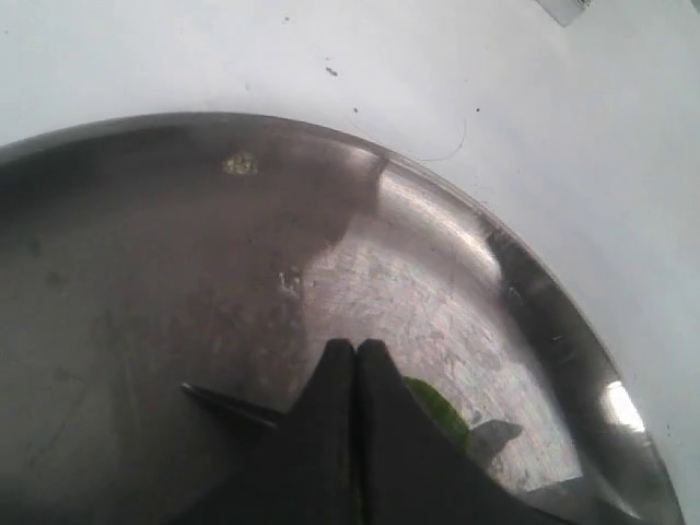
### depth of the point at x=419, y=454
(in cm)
7.4

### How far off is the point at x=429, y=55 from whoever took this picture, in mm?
217

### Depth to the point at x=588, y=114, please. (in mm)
279

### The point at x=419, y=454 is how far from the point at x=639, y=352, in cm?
18.5

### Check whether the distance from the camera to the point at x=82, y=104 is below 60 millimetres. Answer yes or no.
no

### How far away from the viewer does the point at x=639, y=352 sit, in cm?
22.3

